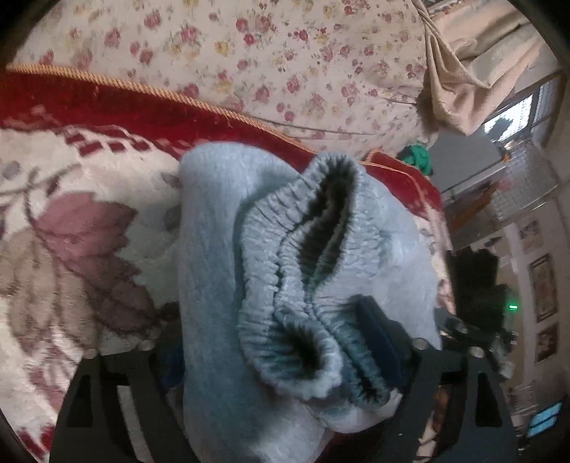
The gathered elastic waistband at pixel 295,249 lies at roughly 0.09 m from the camera.
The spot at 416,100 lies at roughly 0.46 m from the camera.
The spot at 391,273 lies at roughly 0.11 m from the camera.
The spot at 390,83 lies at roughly 0.40 m from the camera.
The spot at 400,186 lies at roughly 0.47 m from the camera.
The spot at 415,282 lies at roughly 0.13 m from the camera.
